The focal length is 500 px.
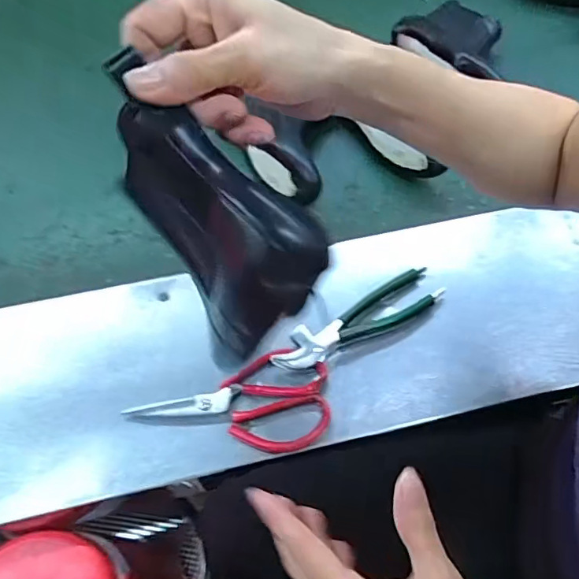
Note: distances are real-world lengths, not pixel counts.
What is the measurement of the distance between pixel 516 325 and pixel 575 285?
88mm

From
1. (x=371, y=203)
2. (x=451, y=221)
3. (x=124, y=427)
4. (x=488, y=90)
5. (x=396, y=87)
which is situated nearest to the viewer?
(x=396, y=87)

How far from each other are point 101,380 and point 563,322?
1.637 feet

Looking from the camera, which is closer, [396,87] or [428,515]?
[428,515]

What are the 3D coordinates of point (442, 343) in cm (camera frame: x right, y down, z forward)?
(16.9, 5.9, 51.5)

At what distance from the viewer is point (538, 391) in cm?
47.0

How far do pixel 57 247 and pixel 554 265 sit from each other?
0.61 m

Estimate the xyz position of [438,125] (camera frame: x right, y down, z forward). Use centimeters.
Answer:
(10.2, -10.8, 32.4)

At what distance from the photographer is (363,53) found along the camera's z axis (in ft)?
0.93

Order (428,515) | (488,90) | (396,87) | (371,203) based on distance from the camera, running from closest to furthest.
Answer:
(428,515)
(396,87)
(488,90)
(371,203)

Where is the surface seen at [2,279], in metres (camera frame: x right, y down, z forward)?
(-0.337, -0.008, 0.664)

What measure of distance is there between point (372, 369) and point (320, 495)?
5.37 inches

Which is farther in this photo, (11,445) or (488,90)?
(11,445)

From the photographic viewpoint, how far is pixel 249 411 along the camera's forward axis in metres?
0.50

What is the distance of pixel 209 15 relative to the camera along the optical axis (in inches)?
10.53

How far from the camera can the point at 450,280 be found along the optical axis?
54.8cm

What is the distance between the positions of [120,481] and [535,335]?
445mm

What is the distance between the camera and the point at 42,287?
0.65m

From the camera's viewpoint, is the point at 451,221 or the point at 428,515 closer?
the point at 428,515

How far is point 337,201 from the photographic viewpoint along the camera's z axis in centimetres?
66.3

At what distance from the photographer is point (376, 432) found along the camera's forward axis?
47.8cm

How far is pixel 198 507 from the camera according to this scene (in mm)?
736

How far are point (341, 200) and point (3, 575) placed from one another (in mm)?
536
